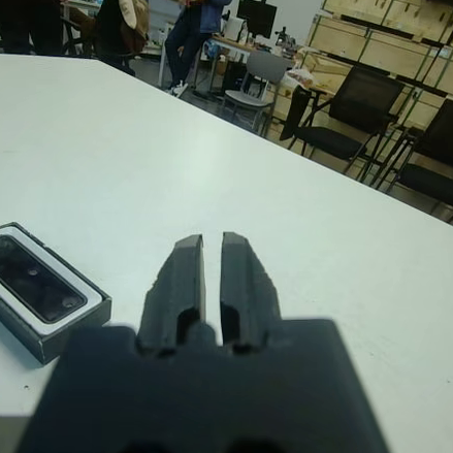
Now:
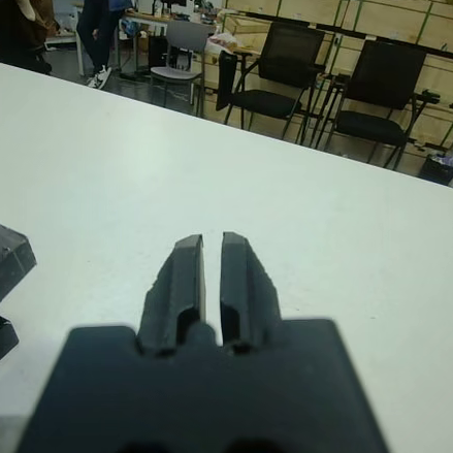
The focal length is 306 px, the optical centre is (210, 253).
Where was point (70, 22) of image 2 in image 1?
[159, 36]
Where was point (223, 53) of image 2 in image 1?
[298, 87]
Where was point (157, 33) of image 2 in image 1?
[236, 59]
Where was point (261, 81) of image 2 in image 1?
[330, 120]
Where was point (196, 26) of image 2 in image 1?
[276, 58]
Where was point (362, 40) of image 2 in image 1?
[442, 98]
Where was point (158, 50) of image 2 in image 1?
[233, 74]
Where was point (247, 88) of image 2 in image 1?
[314, 124]
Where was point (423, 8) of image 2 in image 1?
out of view
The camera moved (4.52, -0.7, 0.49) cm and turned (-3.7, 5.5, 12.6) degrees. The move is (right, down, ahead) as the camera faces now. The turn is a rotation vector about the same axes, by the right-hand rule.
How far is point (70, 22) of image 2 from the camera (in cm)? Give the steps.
Same point in image 1: (159, 36)
Lens distortion: small
Corrected for the turn = (159, 36) rotated by (3.7, -5.5, -12.6) degrees = (72, 19)
Shift in y = 19 - 22 = -3 px, too small to triangulate
Depth ~ 362.9 cm
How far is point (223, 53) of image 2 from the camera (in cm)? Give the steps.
Same point in image 1: (298, 87)
Lens distortion: small
Corrected for the turn = (298, 87) rotated by (3.7, -5.5, -12.6) degrees = (229, 51)
Shift in x = 229 - 223 = 6 px, too small to triangulate
Depth ~ 218.6 cm
